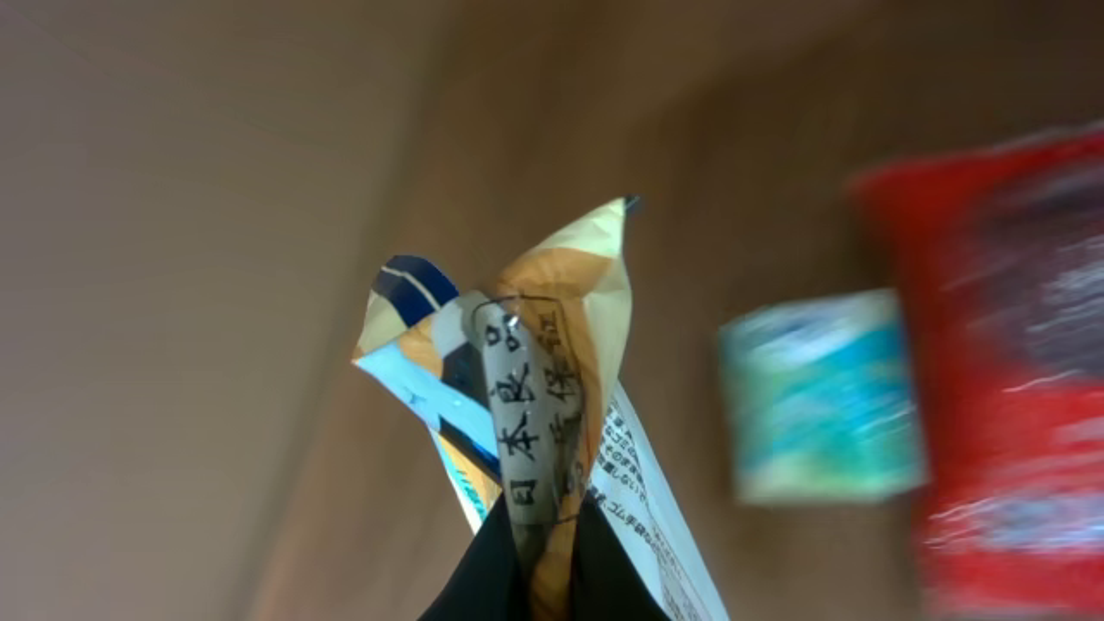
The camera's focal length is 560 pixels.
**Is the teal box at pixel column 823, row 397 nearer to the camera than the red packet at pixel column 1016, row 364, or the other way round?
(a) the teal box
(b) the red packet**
(b) the red packet

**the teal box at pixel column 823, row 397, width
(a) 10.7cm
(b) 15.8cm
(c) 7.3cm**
(c) 7.3cm

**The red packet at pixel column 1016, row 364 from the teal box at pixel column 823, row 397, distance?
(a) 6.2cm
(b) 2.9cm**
(a) 6.2cm

